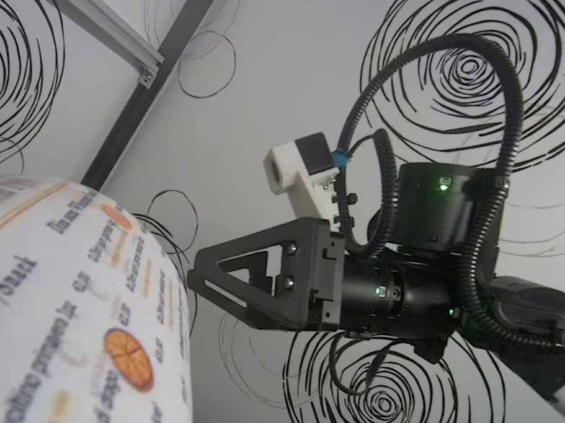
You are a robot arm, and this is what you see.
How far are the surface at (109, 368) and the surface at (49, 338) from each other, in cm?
Approximately 1.3 cm
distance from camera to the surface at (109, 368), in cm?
Approximately 7.6 cm
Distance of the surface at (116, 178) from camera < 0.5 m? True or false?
False
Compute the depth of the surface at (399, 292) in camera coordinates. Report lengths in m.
Approximately 0.323 m
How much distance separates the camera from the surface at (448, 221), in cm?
Approximately 31.9 cm
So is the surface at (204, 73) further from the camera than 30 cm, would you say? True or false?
True
